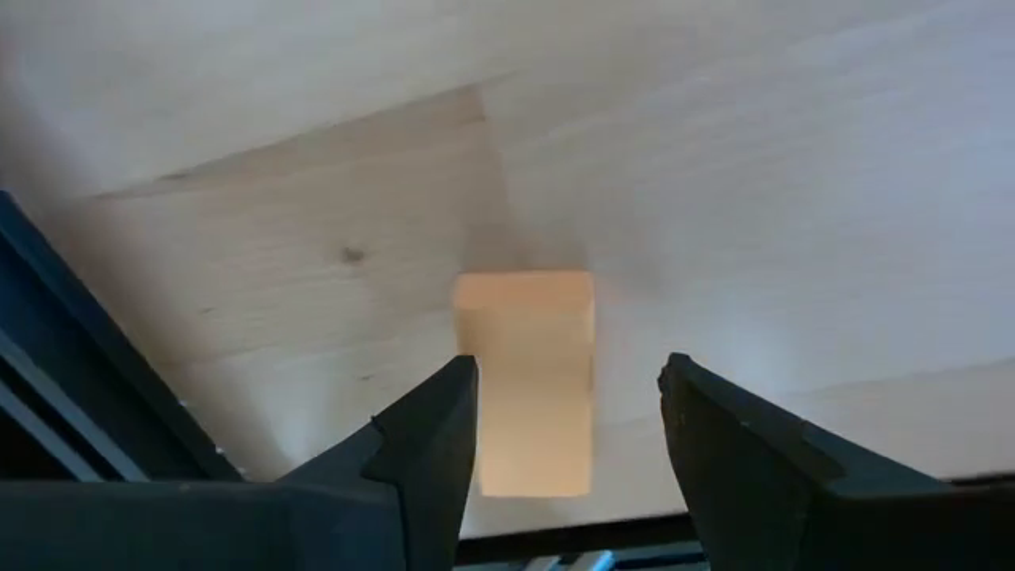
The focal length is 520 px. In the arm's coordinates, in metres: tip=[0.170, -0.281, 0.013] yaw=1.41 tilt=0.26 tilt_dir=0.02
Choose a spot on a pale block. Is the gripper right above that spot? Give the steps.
Pale block: pixel (527, 378)
Where the gripper would land: (556, 363)
Gap right in the image: about -0.006 m
Gap up in the image: about -0.004 m
Image right, in the arm's axes = (cos(yaw), sin(yaw)) = (cos(1.41), sin(1.41)) = (0.160, 0.987)
Image up, in the arm's axes = (-sin(yaw), cos(yaw)) = (-0.987, 0.160)
Move = gap right * image right + gap up * image up = -0.006 * (0.160, 0.987) + (-0.004) * (-0.987, 0.160) = (0.003, -0.007) m
New position = tip + move = (0.170, -0.281) + (0.003, -0.007) = (0.173, -0.288) m
Distance to move = sqrt(0.003^2 + (-0.007)^2) = 0.008 m
Lined up (within 0.02 m)? 0.008 < 0.02, so yes
